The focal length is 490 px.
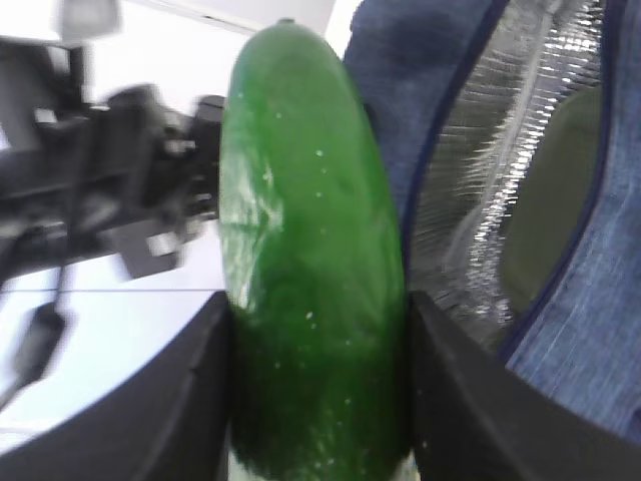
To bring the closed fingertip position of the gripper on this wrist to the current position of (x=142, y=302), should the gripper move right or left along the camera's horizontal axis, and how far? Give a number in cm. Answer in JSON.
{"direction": "left", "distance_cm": 41.9}

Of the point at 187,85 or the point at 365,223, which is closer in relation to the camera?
the point at 365,223

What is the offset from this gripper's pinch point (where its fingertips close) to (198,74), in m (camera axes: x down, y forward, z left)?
(-0.334, 0.909, 0.258)

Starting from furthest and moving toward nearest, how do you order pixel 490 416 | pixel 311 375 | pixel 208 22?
pixel 208 22
pixel 311 375
pixel 490 416

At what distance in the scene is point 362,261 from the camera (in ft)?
0.331

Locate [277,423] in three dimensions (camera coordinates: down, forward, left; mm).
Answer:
(40, 98, 9)

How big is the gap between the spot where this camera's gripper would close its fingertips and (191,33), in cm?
99.9

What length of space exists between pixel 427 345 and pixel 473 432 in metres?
0.026

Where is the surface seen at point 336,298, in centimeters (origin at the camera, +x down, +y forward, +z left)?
(1.5, 9.8, -0.3)

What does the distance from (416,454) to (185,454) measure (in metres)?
0.054

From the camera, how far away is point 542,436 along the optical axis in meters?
0.065

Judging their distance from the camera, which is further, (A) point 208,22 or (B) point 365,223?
(A) point 208,22

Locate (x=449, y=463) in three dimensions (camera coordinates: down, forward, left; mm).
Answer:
(41, 85, -22)

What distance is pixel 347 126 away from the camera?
0.107 meters

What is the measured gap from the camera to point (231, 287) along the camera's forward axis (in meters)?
0.106

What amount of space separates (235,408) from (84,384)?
127.2 cm

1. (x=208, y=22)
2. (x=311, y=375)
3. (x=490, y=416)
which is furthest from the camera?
(x=208, y=22)

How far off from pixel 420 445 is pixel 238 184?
68 mm

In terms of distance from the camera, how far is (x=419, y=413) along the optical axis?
0.345ft

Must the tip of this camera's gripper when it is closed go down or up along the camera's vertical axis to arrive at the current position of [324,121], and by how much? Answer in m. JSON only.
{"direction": "up", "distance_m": 0.047}

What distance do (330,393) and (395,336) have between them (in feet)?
0.059

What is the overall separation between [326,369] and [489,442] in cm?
3.8

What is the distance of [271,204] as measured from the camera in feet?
0.335

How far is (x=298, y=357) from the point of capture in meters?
0.097

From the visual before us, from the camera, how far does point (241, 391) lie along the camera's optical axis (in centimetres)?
10.2

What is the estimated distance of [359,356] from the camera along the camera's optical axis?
0.097 meters

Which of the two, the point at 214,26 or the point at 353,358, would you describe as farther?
the point at 214,26
